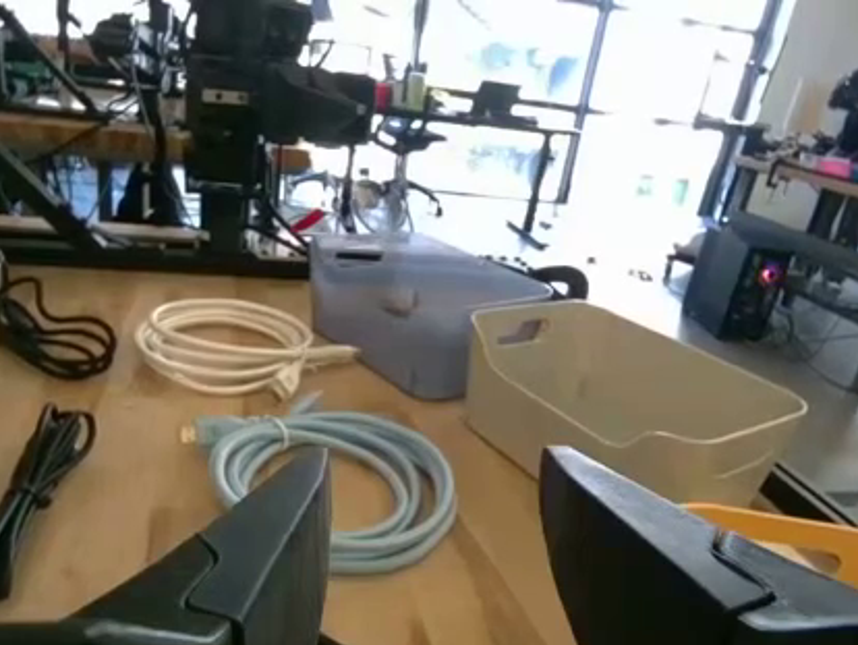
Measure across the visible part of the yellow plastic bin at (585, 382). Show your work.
Physical size ≈ 20.1 cm
Edge pixels: (469, 373), (792, 430)
Apparent size = √((792 - 469)² + (430 - 373)²) = 328 px
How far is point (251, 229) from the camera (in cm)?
74.8
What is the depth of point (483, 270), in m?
0.601
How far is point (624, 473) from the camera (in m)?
0.378
